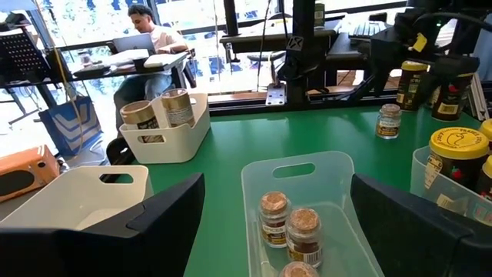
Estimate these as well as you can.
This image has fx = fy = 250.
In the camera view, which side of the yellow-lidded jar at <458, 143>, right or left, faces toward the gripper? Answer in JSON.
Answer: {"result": "left"}
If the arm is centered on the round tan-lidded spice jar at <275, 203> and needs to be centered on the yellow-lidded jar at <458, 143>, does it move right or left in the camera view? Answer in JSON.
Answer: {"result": "right"}
